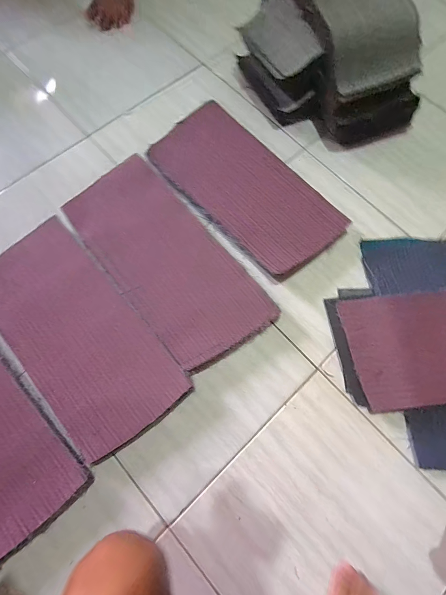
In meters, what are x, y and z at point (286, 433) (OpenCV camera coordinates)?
(0.124, 0.268, 0.570)

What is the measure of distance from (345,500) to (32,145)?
127.8cm

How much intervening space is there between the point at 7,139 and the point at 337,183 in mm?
931

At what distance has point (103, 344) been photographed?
1.941 ft

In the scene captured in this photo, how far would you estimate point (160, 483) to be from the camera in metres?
0.54

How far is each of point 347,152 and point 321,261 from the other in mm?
340

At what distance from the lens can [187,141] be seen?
0.72 m

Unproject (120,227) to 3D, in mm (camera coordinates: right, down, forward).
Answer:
(-225, -152, 633)

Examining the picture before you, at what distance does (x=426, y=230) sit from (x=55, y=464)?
3.146 feet

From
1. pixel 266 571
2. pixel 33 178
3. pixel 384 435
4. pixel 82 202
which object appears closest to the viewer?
pixel 266 571

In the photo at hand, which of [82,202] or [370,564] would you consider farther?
[82,202]

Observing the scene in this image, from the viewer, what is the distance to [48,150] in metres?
0.99

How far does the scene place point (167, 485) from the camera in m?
0.54

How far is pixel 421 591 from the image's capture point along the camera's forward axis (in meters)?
0.51

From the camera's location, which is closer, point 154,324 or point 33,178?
point 154,324

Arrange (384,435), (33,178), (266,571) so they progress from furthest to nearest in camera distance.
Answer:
(33,178) > (384,435) > (266,571)

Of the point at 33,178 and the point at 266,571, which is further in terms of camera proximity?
the point at 33,178

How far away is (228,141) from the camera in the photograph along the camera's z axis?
2.437 ft

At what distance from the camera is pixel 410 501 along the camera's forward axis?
54.6cm

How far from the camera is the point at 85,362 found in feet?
1.90

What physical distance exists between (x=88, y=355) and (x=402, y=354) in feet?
2.12

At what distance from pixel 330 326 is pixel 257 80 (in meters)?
0.69

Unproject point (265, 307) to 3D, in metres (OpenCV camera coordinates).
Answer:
(0.086, 0.020, 0.587)
